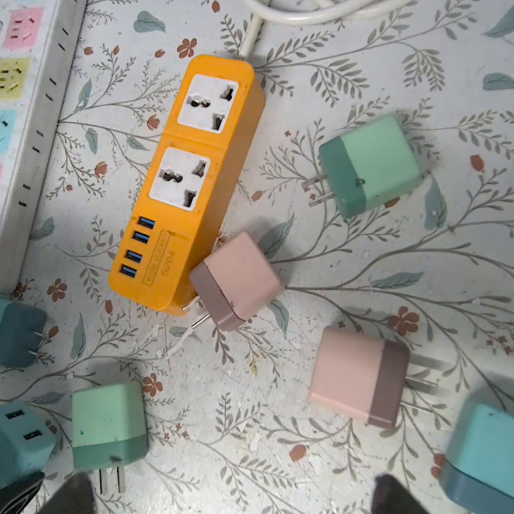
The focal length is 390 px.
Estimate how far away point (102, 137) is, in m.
0.314
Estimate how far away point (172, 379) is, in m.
0.262
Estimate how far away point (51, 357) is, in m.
0.293
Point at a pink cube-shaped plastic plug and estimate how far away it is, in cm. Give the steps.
Position in the image: (235, 282)
Edge pixels: (203, 304), (268, 261)
Apparent size = √((268 − 203)² + (304 − 261)²) = 78 px
True size ≈ 4.6 cm
Depth = focal length × true size / apparent size = 390 × 4.6 / 78 = 23.0 cm
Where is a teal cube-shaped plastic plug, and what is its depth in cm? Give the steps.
Position in the image: (111, 434)
Edge pixels: (73, 430), (145, 422)
Apparent size = √((145 − 73)² + (430 − 422)²) = 72 px
True size ≈ 4.3 cm
Depth = focal length × true size / apparent size = 390 × 4.3 / 72 = 23.3 cm
